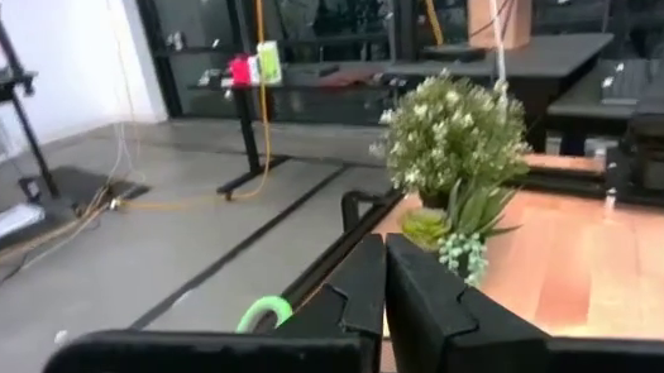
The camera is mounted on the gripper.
> camera distance: the spot at (444,133) less than the spot at (191,342)?
No
> camera distance: the spot at (501,66) less than the spot at (310,180)?
Yes
> camera distance: the spot at (268,34) less than the spot at (509,192)?
No
> Range to the spot at (454,171) in m? Number only.
0.465
> how far away is the spot at (454,171) from the spot at (501,66)
(Unit: m) Number only.
0.573
> Could you tell me how far apart the spot at (268,34) and the spot at (310,180) really are in m? Number only.
1.850
